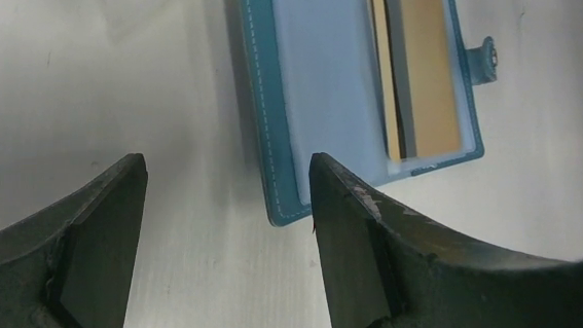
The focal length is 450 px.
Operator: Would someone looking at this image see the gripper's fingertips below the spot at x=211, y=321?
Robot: No.
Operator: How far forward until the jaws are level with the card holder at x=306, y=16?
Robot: Something like 6.4cm.
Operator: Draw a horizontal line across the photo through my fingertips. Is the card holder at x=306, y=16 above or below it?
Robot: The card holder at x=306, y=16 appears above the fingertips in the photo.
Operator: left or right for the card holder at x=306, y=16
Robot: For the card holder at x=306, y=16, it's right.
